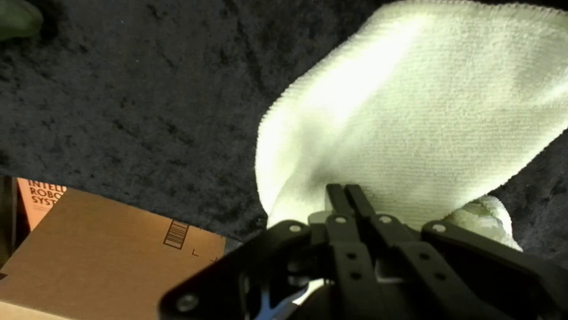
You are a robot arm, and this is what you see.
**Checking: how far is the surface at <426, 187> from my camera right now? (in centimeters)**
The camera is 17 centimeters from the surface at <426, 187>.

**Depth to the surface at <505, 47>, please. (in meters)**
It's 0.14 meters away.

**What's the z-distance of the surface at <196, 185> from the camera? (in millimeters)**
Estimated at 217 millimeters.

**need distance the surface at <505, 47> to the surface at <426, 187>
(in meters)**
0.07 meters

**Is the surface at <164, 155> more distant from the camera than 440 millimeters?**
no

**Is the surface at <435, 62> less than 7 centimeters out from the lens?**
no

